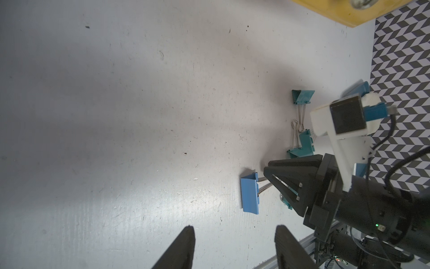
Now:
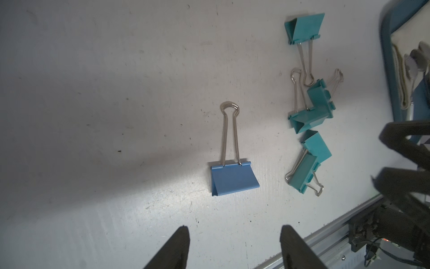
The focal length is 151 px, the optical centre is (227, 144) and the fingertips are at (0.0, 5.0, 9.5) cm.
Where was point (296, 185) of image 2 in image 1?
[287, 202]
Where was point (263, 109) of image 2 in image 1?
[274, 142]
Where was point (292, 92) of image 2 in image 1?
[291, 134]
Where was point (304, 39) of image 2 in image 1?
[302, 102]
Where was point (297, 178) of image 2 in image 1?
[288, 196]
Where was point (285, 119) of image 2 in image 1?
[285, 152]
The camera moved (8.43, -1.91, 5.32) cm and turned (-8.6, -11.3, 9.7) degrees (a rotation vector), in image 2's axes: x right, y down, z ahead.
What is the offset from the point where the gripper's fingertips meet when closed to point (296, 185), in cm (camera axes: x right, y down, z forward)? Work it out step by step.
Same point in image 1: (287, 202)
Lens distortion: small
Corrected for the turn = (287, 202) rotated by (8.6, 11.3, -9.7) degrees = (329, 168)
Parallax in x = 329 - 296 = 33 px
Pixels from centre = 329 - 227 = 102 px
Depth = (focal length * move right - pixels from centre * move ahead) / parallax = (151 * 8.43 - 102 * 5.32) / 33 = (1272.93 - 542.64) / 33 = 730.29 / 33 = 22.1 cm
Right of the camera: about 9.9 cm
Down from the camera: about 5.5 cm
From the fingertips = (right, down, depth) - fingertips = (9.9, 5.5, 22.1) - (0.0, 5.0, 9.5) = (9.9, 0.5, 12.6) cm
Would closing now pinch that exact spot? no
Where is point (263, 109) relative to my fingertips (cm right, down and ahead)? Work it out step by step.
Same point in image 1: (274, 142)
Lens distortion: small
Corrected for the turn = (274, 142) rotated by (8.6, 11.3, -9.7) degrees = (307, 106)
Parallax in x = 307 - 263 = 44 px
Pixels from centre = 307 - 227 = 80 px
Depth = (focal length * move right - pixels from centre * move ahead) / parallax = (151 * 8.43 - 80 * 5.32) / 44 = (1272.93 - 425.6) / 44 = 847.33 / 44 = 19.3 cm
Right of the camera: about 4.6 cm
Down from the camera: about -4.1 cm
From the fingertips = (right, down, depth) - fingertips = (4.6, -4.1, 19.3) - (0.0, 5.0, 9.5) = (4.6, -9.1, 9.8) cm
Would closing now pinch that exact spot? no
